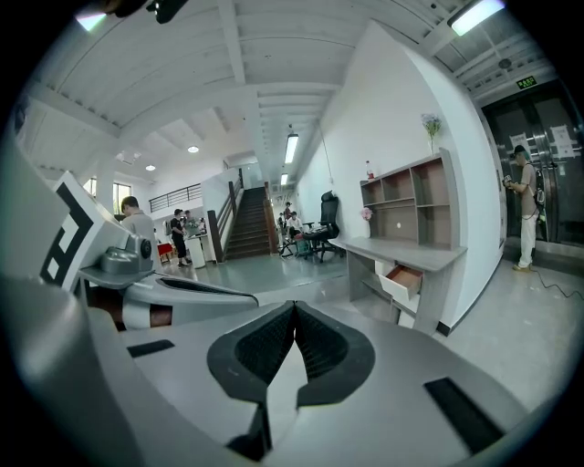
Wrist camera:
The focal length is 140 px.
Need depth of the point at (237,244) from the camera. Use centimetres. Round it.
351 cm
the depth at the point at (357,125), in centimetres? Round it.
127 cm
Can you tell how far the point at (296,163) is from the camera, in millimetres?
4005 mm
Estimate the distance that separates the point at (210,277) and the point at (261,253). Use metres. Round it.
1.38 m
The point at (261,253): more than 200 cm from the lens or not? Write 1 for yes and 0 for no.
1
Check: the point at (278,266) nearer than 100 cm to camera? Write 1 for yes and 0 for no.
0
